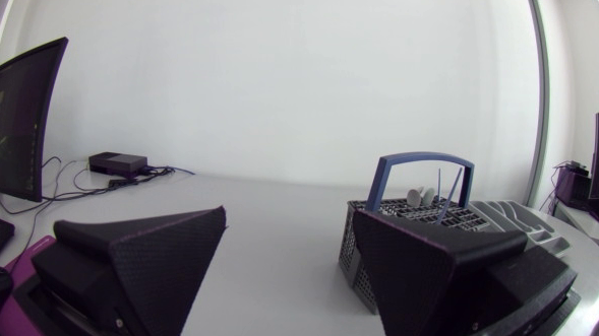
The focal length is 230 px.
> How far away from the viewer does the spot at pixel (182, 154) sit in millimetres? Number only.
783
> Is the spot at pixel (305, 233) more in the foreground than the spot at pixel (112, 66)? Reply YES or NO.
YES
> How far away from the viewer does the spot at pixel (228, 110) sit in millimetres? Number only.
753
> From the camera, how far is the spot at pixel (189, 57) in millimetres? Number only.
697
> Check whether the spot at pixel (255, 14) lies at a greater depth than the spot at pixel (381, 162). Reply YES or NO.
YES
